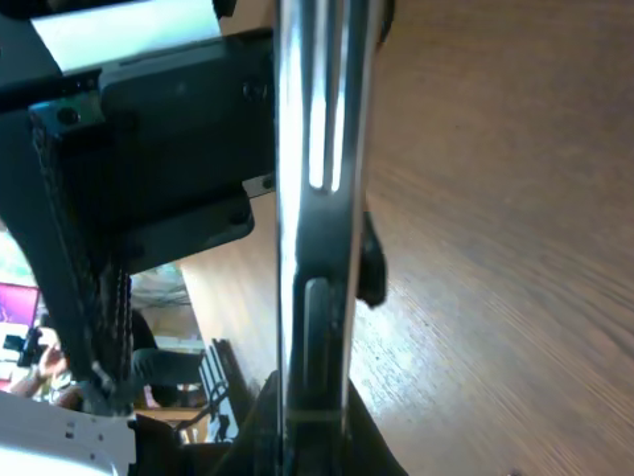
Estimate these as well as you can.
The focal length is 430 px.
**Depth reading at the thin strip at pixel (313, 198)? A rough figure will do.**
~54 mm

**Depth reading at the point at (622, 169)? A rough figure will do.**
~239 mm

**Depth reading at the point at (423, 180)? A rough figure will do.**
~367 mm

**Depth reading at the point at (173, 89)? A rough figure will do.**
~126 mm

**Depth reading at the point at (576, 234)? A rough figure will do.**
~253 mm

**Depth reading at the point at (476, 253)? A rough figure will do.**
~308 mm

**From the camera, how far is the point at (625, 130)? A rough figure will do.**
~241 mm

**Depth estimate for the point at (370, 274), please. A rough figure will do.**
~105 mm

